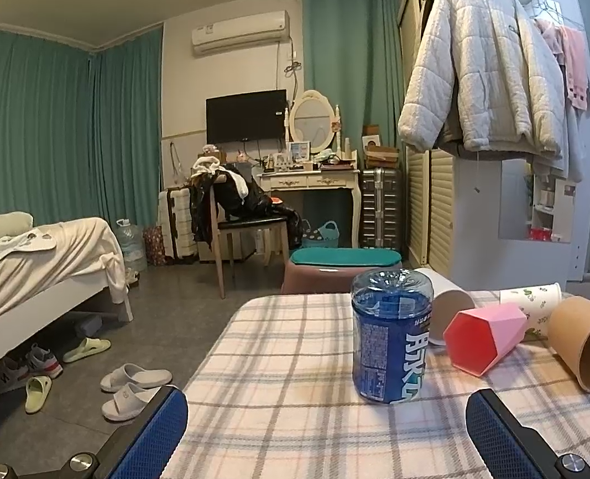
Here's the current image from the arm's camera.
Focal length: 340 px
Q: Using depth, how far is the surface at (363, 475) from the surface at (249, 140)? Roughly is fine.
A: 2.9 m
Q: nearer the camera? the surface at (256, 266) or the surface at (577, 179)
A: the surface at (577, 179)
Q: Check: the surface at (392, 375) nearer than 0.19 m to camera?
A: no
Q: Depth reading at the surface at (363, 475)? Roughly is fine.
A: 0.2 m
Q: For the log: distance between the surface at (133, 183) and the surface at (306, 100)? Roughly is fine.
A: 1.9 m
Q: which is nearer, the surface at (133, 183) or the surface at (306, 100)
A: the surface at (306, 100)
